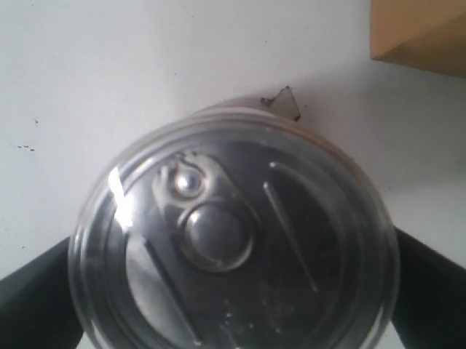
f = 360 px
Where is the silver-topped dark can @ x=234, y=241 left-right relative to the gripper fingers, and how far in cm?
Laterally, the silver-topped dark can @ x=234, y=241 lies away from the gripper tips by 0.1cm to the left.
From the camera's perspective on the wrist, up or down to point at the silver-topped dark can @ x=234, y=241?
In image space, the end effector points at the silver-topped dark can @ x=234, y=241 after moving up.
